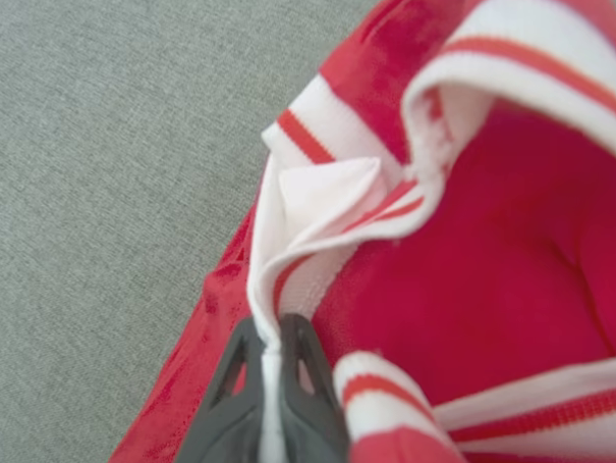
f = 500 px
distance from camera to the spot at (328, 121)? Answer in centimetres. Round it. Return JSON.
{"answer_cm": 12}
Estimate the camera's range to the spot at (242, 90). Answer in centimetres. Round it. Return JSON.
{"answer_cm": 20}
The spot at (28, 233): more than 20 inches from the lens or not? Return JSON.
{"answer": false}
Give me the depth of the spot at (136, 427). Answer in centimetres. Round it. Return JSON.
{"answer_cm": 16}
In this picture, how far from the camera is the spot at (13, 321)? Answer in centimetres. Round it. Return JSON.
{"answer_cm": 19}
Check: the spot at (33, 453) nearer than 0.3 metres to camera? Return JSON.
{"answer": true}
